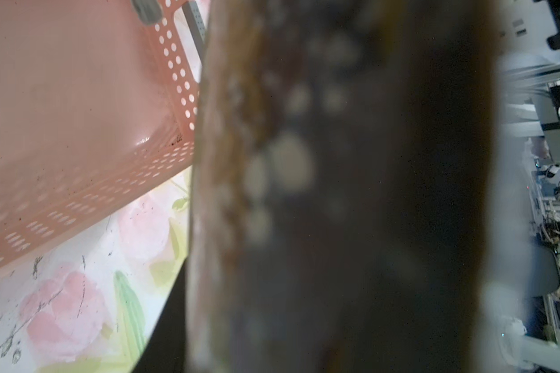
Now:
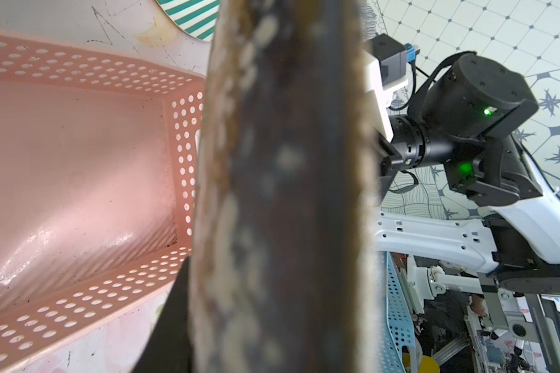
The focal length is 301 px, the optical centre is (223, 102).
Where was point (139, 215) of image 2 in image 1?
[131, 119]
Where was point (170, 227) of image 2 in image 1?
[171, 125]
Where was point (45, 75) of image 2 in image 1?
out of view
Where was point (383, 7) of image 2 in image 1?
out of view
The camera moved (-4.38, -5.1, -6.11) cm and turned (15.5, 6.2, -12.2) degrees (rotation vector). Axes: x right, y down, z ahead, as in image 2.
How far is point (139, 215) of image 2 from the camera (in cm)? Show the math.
Match in image 1: (131, 119)
Lens distortion: small, but non-square pixels can throw off triangulation
Depth ~ 36.1 cm
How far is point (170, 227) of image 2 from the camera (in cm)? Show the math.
Match in image 1: (171, 125)
Lens distortion: small, but non-square pixels can throw off triangulation
Depth ~ 39.0 cm
